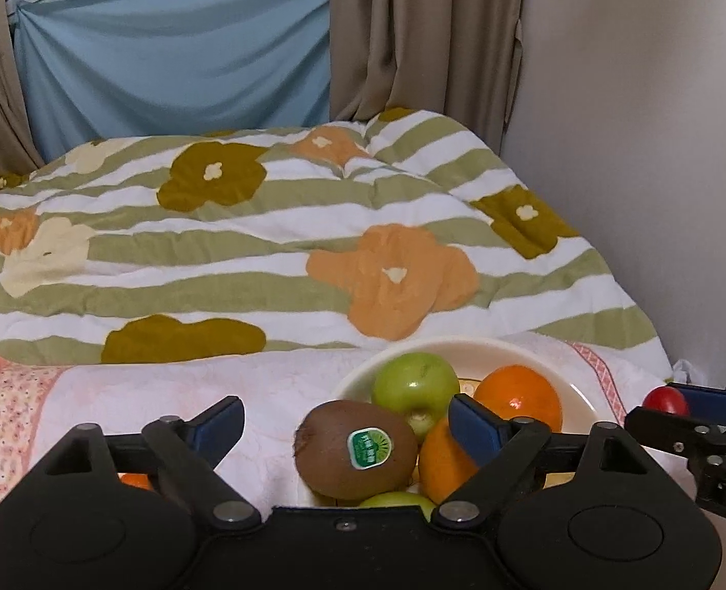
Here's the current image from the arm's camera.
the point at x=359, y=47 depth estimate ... 956 millimeters
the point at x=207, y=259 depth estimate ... 617 millimeters
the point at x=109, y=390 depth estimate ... 233 millimeters
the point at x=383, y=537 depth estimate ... 55 millimeters
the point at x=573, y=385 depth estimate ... 230 millimeters
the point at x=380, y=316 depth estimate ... 563 millimeters
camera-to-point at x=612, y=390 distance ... 266 millimeters
